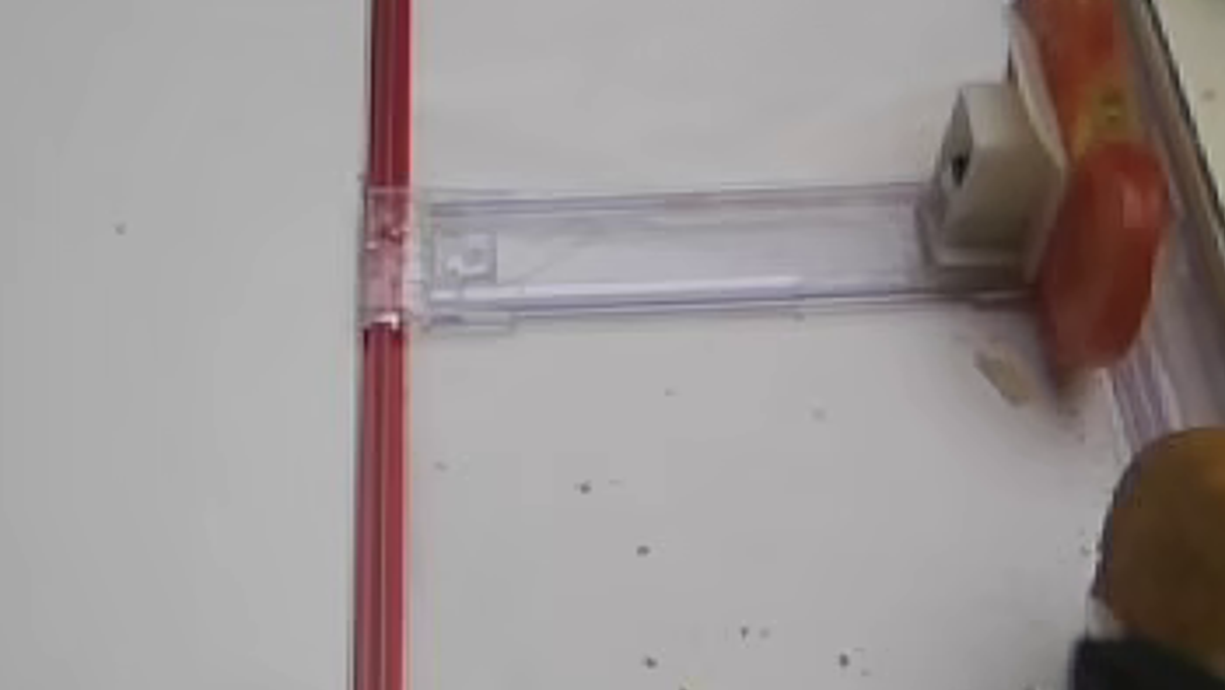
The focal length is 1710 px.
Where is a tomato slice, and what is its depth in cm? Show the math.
Position in the image: (1097, 267)
Edges: (1064, 372), (1140, 146)
Span in pixels = sqrt((1140 - 1064)^2 + (372 - 146)^2) = 238 px
Real span ≈ 4.9 cm
Depth = focal length * real span / span in pixels = 1710 * 4.9 / 238 = 35.2 cm
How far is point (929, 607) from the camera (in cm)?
35.3
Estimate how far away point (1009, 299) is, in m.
0.392
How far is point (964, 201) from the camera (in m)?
0.376
